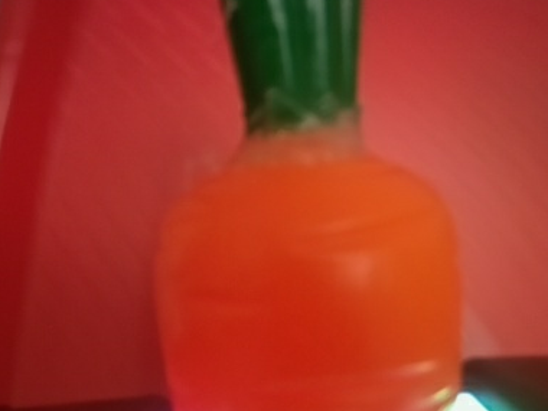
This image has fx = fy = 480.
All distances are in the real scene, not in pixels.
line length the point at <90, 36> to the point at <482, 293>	16 cm.
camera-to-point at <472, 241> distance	16 cm.
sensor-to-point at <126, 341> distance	16 cm.
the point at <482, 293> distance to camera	16 cm.
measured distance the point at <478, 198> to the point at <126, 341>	13 cm.
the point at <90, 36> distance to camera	16 cm.
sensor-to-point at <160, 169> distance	16 cm.
